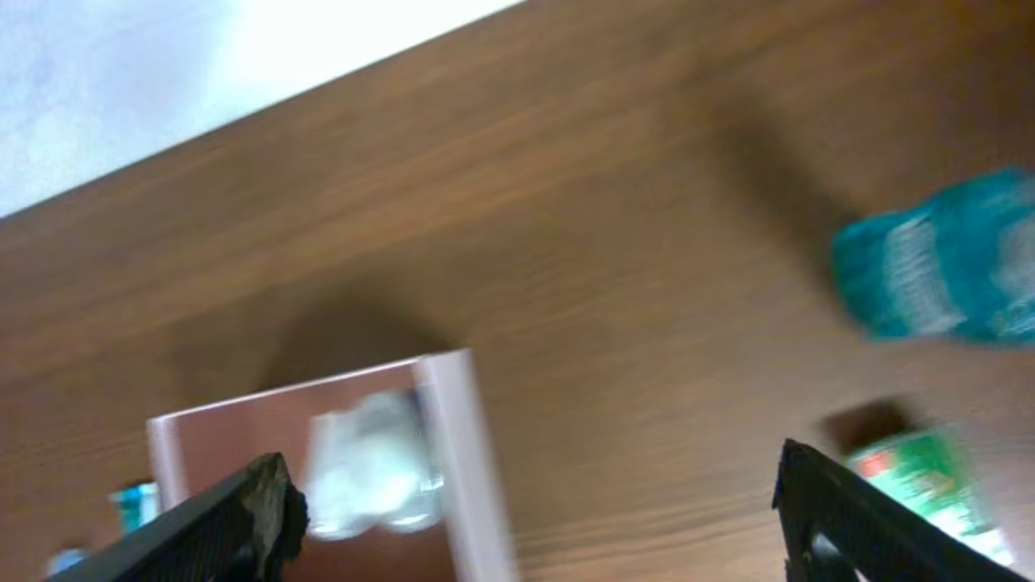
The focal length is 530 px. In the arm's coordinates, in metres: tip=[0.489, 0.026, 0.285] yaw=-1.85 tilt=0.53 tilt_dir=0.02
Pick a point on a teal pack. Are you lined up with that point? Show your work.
Teal pack: at (932, 261)
Where the gripper would land: (584, 369)
Error right in the picture ≈ 0.172 m
Error up in the picture ≈ 0.061 m
Picture right, in the arm's axes = (cos(yaw), sin(yaw)) = (cos(-1.85), sin(-1.85)) = (-0.276, -0.961)
Picture up, in the arm's axes = (-sin(yaw), cos(yaw)) = (0.961, -0.276)
Move = error right × picture right + error up × picture up = 0.172 × (-0.276, -0.961) + 0.061 × (0.961, -0.276) = (0.011, -0.182) m
New position = tip + move = (0.489, 0.026) + (0.011, -0.182) = (0.500, -0.156) m
Length of the move = √(0.011² + (-0.182)²) = 0.182 m
Lined up (within 0.02 m)? 0.182 ≥ 0.02, so no
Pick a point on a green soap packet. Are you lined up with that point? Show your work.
Green soap packet: at (911, 466)
Where the gripper would land: (584, 369)
Error right in the picture ≈ 0.197 m
Error up in the picture ≈ -0.054 m
Picture right, in the arm's axes = (cos(yaw), sin(yaw)) = (cos(-1.85), sin(-1.85)) = (-0.276, -0.961)
Picture up, in the arm's axes = (-sin(yaw), cos(yaw)) = (0.961, -0.276)
Move = error right × picture right + error up × picture up = 0.197 × (-0.276, -0.961) + (-0.054) × (0.961, -0.276) = (-0.106, -0.174) m
New position = tip + move = (0.489, 0.026) + (-0.106, -0.174) = (0.383, -0.148) m
Length of the move = √((-0.106)² + (-0.174)²) = 0.204 m
Lined up (within 0.02 m)? 0.204 ≥ 0.02, so no
